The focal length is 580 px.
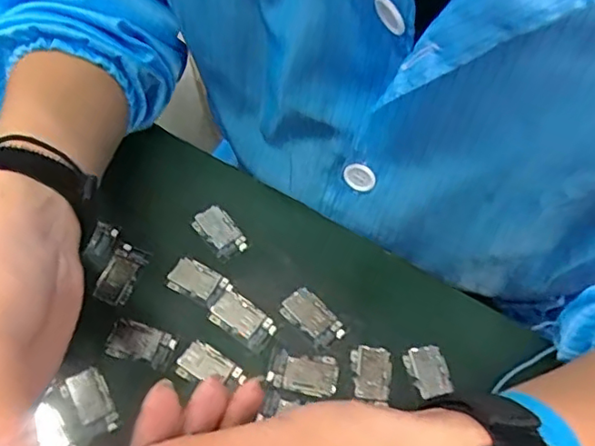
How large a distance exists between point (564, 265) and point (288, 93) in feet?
0.632

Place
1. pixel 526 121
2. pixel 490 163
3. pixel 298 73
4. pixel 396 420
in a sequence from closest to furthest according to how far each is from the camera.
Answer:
pixel 396 420
pixel 526 121
pixel 490 163
pixel 298 73

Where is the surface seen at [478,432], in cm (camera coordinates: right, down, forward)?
(6.4, 7.4, 20.5)

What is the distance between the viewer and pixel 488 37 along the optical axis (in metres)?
0.230

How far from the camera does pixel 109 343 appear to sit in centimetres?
33.0

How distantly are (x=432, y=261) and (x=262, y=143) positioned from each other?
0.461ft

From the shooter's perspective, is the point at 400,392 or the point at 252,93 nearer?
the point at 400,392

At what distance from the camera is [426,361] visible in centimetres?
32.7

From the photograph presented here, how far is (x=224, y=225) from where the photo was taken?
37.0 cm

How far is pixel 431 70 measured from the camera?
252 mm

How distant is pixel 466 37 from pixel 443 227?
13.9 cm

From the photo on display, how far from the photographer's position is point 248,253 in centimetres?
36.0

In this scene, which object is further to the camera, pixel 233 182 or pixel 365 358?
pixel 233 182

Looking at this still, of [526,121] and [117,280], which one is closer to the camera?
[526,121]

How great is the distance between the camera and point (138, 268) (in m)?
0.357

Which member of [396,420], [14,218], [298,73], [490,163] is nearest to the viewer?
[396,420]

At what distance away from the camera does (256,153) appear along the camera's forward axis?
1.360 ft

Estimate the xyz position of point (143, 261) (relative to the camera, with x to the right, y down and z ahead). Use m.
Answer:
(-0.096, 0.024, 0.359)

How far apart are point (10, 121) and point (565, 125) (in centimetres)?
27.9

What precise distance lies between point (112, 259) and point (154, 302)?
0.132 ft

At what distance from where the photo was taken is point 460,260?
370 millimetres

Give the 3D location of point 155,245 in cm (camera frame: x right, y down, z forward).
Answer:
(-8.9, 1.4, 36.5)

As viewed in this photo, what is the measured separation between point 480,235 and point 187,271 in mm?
178
